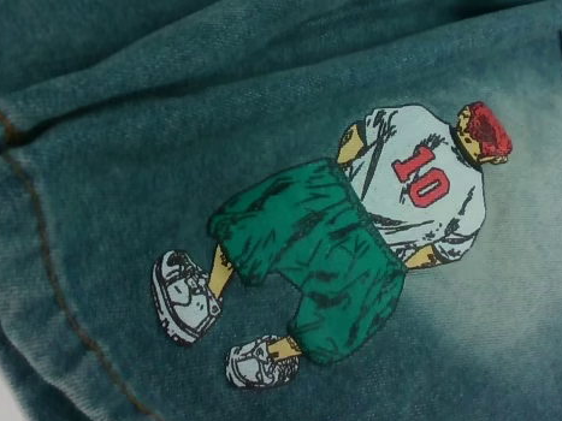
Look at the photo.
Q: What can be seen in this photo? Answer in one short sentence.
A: A piece of blue-green denim with orange stitching and a printed cartoon figure on it.
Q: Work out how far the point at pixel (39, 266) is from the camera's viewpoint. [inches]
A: 6.9 inches
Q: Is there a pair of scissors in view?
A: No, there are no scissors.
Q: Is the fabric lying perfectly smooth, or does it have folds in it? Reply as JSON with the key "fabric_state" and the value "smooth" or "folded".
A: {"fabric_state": "folded"}
